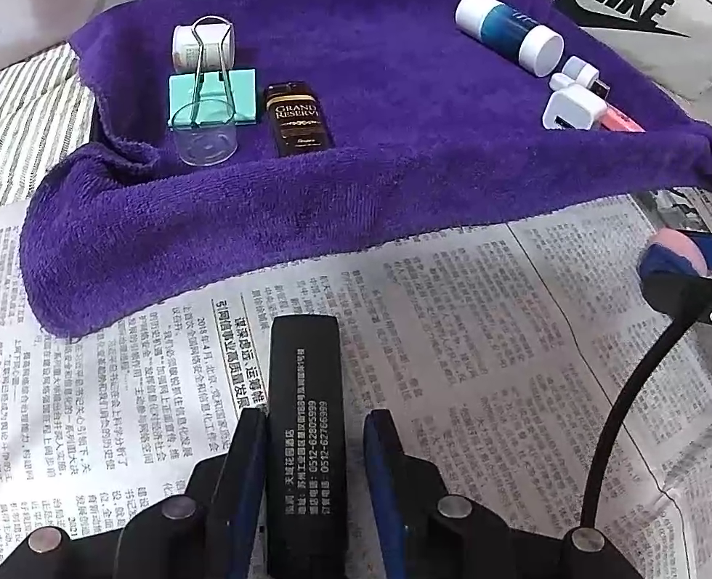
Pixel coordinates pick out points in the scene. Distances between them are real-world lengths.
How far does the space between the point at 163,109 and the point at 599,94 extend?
273 millimetres

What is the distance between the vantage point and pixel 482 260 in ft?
0.552

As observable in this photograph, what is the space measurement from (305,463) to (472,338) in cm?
7.2

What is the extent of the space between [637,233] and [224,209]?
19.5 centimetres

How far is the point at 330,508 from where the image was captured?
0.331 ft

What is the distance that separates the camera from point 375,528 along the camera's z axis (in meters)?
0.107

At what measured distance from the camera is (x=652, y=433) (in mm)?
131

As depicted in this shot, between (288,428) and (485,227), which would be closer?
(288,428)

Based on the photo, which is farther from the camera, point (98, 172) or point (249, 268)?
point (249, 268)

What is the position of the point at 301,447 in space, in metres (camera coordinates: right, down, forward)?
(-0.014, 0.041, 0.109)

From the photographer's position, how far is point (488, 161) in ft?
0.506

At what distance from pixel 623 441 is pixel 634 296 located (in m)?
0.071

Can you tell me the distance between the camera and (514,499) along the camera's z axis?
4.52 inches

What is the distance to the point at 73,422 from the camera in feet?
0.368

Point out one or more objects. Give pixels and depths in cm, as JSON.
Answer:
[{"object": "purple towel", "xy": [394, 168], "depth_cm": 14.3}, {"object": "black bar", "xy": [306, 445], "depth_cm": 10.9}, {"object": "newspaper", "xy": [467, 329], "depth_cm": 14.9}]

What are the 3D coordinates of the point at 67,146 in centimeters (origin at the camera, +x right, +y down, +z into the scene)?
(-14.6, -7.6, 18.6)

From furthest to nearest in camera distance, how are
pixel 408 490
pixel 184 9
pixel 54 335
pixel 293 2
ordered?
pixel 293 2, pixel 184 9, pixel 54 335, pixel 408 490

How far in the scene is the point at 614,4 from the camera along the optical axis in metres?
0.289
